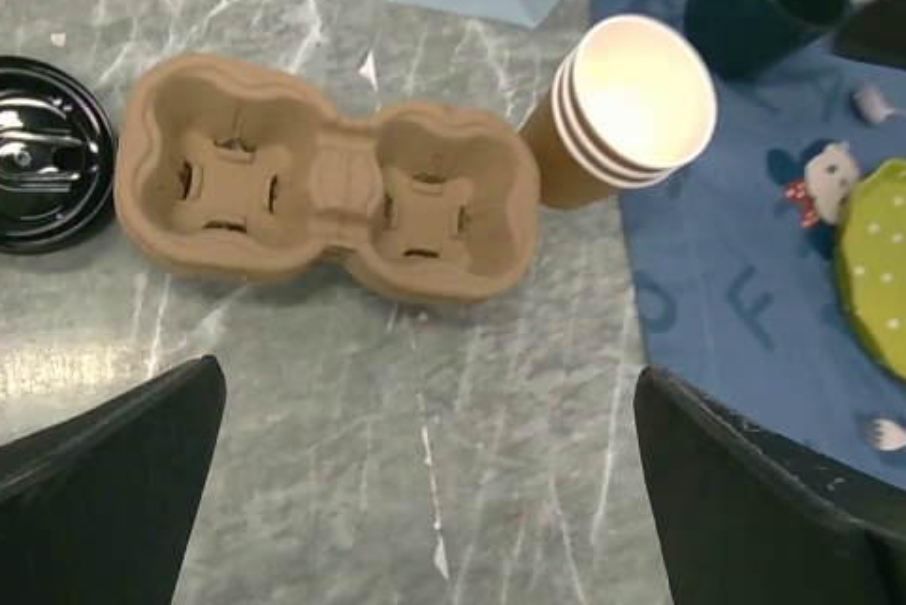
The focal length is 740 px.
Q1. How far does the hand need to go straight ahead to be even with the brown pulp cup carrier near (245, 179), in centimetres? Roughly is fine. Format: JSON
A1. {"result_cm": 22}

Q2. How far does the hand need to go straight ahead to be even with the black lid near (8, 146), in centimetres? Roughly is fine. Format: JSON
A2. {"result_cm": 20}

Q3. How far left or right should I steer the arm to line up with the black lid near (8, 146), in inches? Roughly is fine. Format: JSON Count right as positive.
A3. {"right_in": -8}

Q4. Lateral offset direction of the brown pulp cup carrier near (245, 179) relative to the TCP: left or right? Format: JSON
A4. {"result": "left"}

